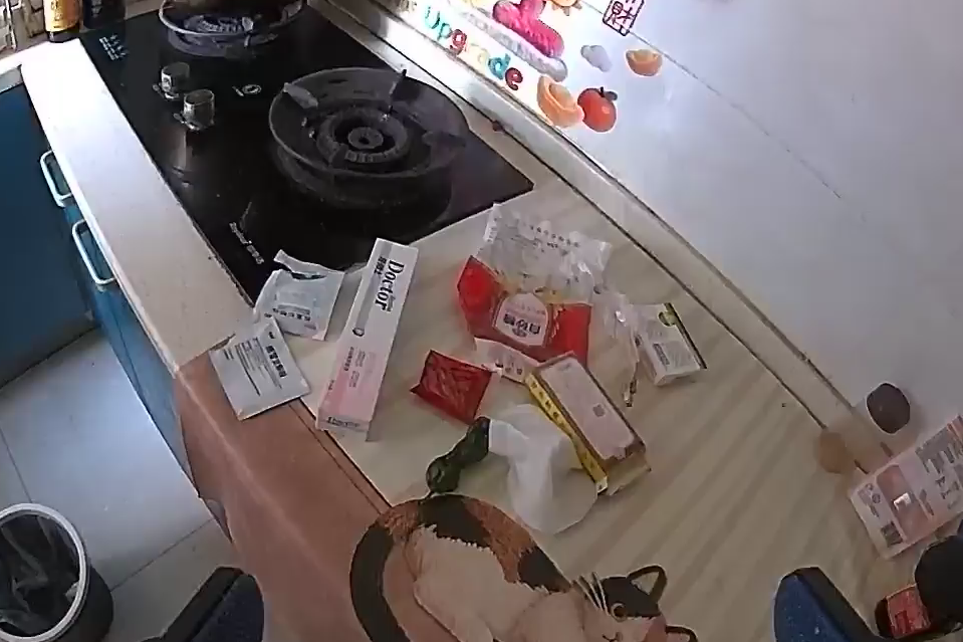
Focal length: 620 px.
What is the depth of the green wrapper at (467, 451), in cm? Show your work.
Real span ≈ 7.6 cm
Endpoints: (428, 491), (489, 430)
Span in the image = √((489 − 428)² + (491 − 430)²) = 86 px
Depth = focal length × real span / span in the image = 620 × 7.6 / 86 = 54.8 cm
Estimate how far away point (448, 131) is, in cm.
71.5
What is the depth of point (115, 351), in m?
1.111
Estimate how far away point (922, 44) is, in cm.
42.1
